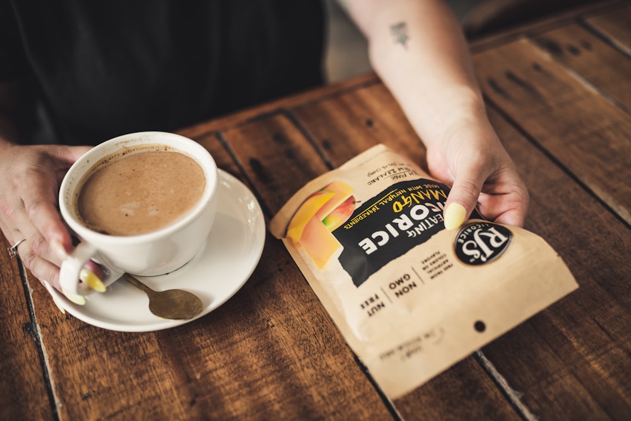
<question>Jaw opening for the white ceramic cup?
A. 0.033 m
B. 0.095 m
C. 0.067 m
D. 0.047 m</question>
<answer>B. 0.095 m</answer>
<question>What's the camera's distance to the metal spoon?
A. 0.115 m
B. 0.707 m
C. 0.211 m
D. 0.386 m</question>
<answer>D. 0.386 m</answer>
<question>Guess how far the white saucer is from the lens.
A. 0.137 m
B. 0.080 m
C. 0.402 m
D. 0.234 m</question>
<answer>C. 0.402 m</answer>
